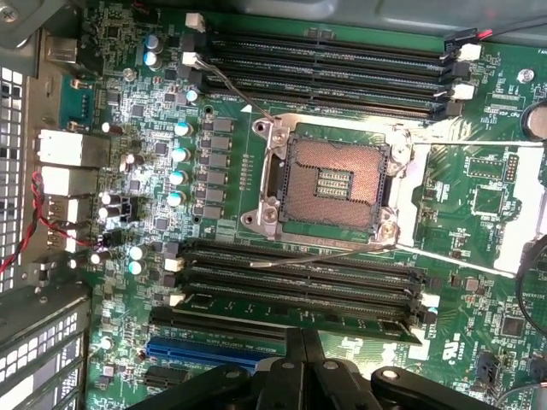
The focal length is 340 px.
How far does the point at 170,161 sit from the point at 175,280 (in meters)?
0.072

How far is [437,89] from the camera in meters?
0.190

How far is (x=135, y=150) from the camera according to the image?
0.207 meters

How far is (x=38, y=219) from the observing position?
189 mm

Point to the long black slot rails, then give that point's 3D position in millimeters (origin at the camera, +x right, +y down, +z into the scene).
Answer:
(300, 274), at (17, 40, 207)

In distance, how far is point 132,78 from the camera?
20.2cm

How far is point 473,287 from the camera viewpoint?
0.202m

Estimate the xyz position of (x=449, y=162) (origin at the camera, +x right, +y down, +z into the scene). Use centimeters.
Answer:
(10.4, -2.7, 19.8)

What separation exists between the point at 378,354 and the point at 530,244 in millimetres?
107

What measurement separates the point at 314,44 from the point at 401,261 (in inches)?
5.45

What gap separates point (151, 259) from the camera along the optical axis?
0.213 m

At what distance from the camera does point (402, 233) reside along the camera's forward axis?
19.4 centimetres

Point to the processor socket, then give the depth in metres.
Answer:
[333, 184], 0.202 metres

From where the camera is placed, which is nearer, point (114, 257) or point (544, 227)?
point (544, 227)

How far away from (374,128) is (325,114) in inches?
1.20

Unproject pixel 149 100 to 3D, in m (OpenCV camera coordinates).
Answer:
(-0.075, -0.066, 0.204)

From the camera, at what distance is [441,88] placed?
190mm

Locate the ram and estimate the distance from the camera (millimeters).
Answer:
(300,306), 208 millimeters

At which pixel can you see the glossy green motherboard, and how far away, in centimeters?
(479, 257), 20.2 centimeters

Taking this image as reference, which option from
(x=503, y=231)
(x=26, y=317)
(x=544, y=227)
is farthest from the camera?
(x=503, y=231)

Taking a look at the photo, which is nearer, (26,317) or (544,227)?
(544,227)
